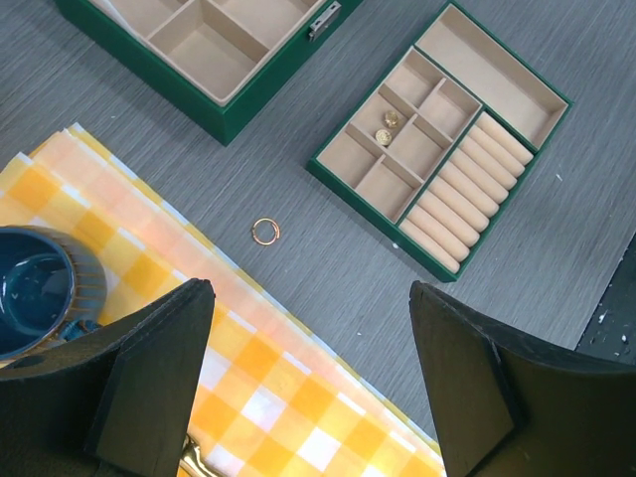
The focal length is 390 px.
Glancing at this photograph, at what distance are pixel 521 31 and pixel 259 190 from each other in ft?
1.05

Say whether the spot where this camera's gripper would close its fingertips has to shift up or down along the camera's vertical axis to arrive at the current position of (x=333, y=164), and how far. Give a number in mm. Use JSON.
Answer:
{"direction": "up", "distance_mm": 83}

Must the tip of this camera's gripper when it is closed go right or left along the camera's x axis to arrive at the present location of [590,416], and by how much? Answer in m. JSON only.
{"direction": "right", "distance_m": 0.041}

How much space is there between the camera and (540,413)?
6.4cm

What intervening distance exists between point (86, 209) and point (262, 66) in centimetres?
16.8

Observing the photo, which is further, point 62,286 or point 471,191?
point 471,191

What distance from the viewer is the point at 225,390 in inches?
11.30

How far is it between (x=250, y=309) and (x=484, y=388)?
0.23 m

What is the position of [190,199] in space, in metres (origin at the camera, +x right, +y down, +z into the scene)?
(-0.102, -0.033, 0.310)

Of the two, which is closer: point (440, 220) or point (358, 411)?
point (358, 411)

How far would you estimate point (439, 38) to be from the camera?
14.69 inches

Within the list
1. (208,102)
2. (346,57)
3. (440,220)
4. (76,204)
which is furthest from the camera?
(346,57)

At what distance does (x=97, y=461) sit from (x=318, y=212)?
0.27 m

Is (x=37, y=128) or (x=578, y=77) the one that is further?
(x=578, y=77)

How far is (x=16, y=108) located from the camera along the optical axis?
11.65 inches

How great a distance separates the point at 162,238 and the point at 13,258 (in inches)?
3.79

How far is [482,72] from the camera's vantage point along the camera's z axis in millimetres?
377

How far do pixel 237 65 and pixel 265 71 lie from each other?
0.06 m

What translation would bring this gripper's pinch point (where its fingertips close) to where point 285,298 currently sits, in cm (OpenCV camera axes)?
(-2.3, 2.8, 16.2)

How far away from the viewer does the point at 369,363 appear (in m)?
0.32

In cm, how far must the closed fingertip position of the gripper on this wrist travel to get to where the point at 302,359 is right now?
16.8

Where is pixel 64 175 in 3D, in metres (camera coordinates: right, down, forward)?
(-0.191, -0.049, 0.289)

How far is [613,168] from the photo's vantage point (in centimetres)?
39.2

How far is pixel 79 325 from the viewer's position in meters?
0.23

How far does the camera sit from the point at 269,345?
29.8cm

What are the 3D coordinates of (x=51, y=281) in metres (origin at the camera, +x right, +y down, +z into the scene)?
(-0.192, 0.029, 0.277)

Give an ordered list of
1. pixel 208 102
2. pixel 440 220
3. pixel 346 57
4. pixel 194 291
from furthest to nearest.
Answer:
1. pixel 346 57
2. pixel 440 220
3. pixel 208 102
4. pixel 194 291
